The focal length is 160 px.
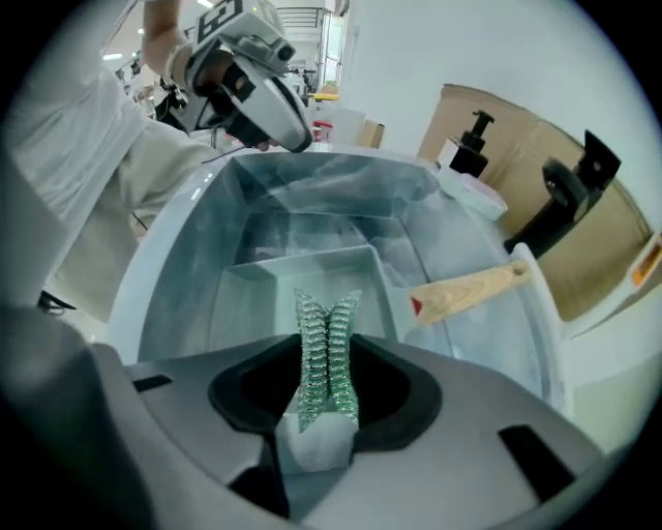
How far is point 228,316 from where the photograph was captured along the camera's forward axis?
163mm

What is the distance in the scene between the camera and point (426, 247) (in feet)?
0.87

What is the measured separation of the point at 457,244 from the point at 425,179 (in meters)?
0.14

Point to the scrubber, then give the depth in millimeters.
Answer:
(325, 352), 98 millimeters

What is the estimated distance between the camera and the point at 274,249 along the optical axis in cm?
25.0

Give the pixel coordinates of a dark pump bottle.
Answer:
(471, 144)

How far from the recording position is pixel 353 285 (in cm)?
19.8

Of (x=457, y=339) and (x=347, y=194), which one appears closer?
(x=457, y=339)

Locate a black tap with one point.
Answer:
[570, 190]

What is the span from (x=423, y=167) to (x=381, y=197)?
0.332ft

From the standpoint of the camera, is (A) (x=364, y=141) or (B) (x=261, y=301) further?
(A) (x=364, y=141)

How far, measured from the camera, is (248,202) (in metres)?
0.27

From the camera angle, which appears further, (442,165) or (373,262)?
(442,165)

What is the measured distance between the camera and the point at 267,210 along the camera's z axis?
0.951ft

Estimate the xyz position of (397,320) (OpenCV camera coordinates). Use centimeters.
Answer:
(6.3, 5.7, 13.4)

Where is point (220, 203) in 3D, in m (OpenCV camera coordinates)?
(-0.144, -0.075, 0.175)

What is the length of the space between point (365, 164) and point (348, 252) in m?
0.16

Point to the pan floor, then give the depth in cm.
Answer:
[259,301], 19.0 cm

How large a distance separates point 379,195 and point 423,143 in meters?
0.34

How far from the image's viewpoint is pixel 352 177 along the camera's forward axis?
0.833 ft

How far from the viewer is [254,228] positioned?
0.879ft
